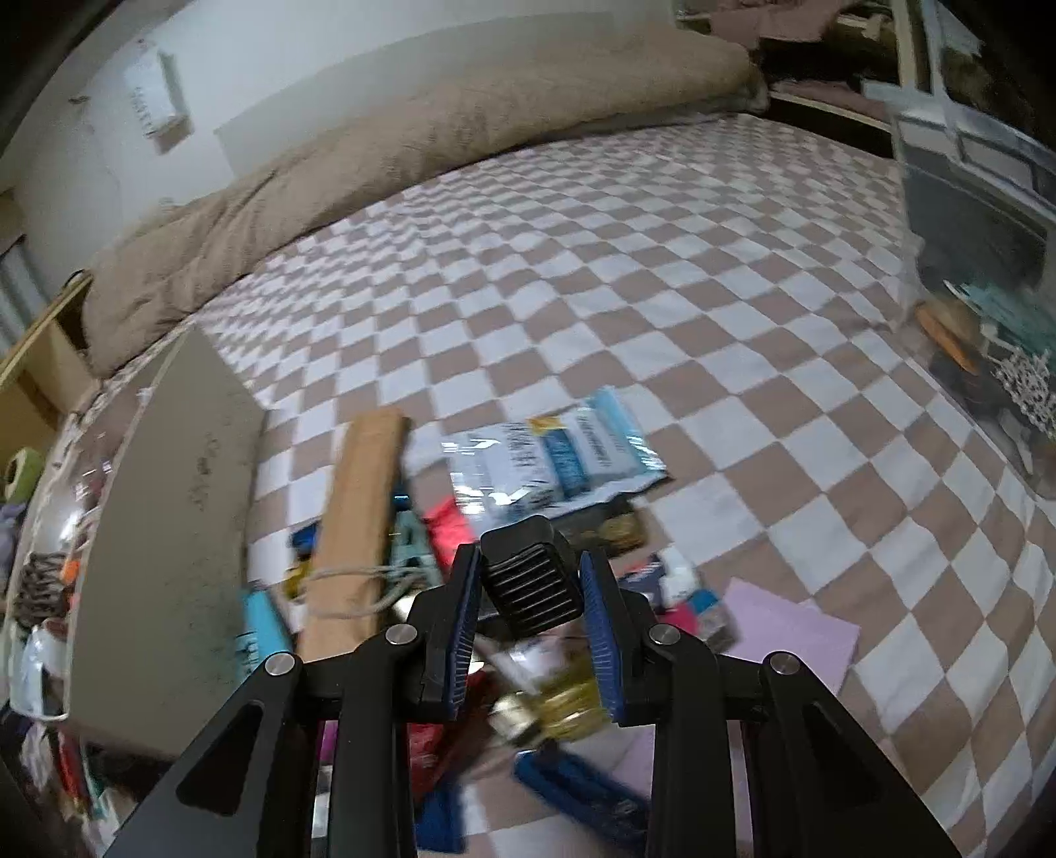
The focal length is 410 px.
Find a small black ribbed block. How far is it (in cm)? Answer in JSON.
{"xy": [531, 584], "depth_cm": 11.3}
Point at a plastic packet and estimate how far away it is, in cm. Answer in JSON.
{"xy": [554, 455], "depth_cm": 19.5}
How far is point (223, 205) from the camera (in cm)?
62.4
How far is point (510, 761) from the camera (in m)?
0.13
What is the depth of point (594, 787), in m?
0.11
